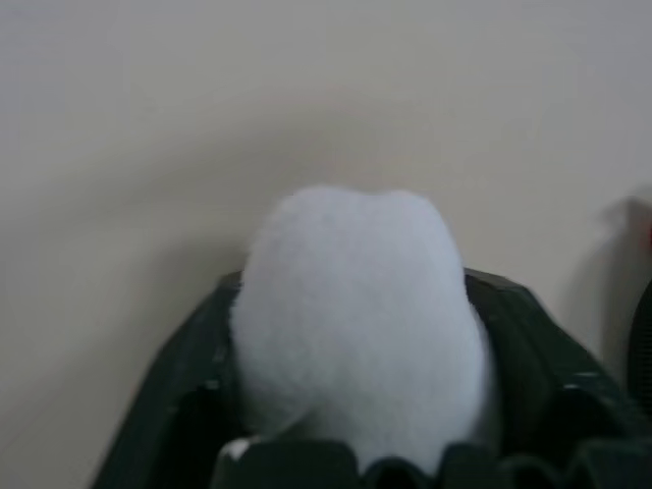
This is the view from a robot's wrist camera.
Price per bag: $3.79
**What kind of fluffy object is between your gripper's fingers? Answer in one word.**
pom-pom

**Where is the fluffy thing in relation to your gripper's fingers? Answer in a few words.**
between the fingers

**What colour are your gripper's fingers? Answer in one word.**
black

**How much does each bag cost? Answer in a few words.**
$3.79 per bag

**What's the range from the camera to point (x=397, y=211)? (in inches)**
2.9

**What depth does the camera see the small white fluffy pom-pom at (x=357, y=317) at? (in inches)**
2.4

